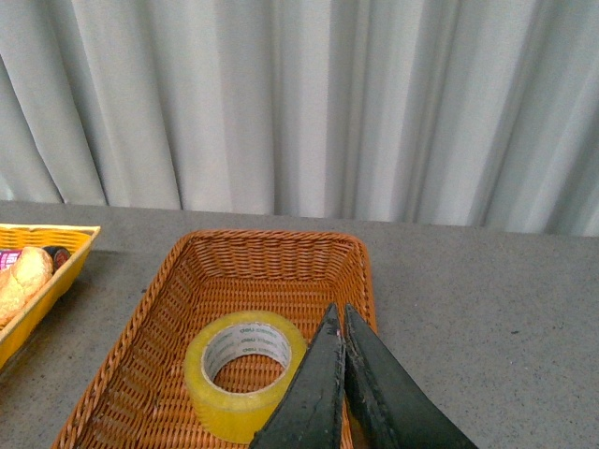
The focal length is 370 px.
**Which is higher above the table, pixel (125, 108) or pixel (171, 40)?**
pixel (171, 40)

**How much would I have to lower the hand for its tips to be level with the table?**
26.3 centimeters

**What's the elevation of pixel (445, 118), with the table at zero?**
17.5 centimeters

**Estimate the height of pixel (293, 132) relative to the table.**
15.0 centimeters

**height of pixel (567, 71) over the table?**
25.1 centimeters

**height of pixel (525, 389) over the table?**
0.0 centimeters

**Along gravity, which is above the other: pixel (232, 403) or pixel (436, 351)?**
pixel (232, 403)

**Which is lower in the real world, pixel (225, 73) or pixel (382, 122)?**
pixel (382, 122)

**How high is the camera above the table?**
33.6 centimeters

